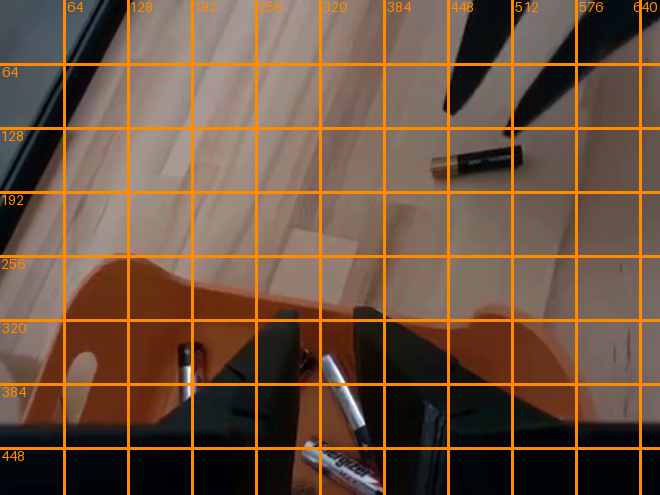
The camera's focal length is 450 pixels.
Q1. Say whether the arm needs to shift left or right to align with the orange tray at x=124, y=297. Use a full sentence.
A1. To bring the tool in line with the orange tray at x=124, y=297, nudge it left.

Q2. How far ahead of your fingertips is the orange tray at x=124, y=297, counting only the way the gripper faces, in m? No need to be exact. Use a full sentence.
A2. The forward offset of the orange tray at x=124, y=297 from the gripper's fingertips along the approach axis is 0.10 meters.

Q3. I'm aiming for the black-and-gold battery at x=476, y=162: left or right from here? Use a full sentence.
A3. To bring the tool in line with the black-and-gold battery at x=476, y=162, nudge it right.

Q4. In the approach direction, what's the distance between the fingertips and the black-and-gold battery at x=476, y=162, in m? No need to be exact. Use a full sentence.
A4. The gripper's remaining advance to be level with the black-and-gold battery at x=476, y=162 is 0.13 meters.

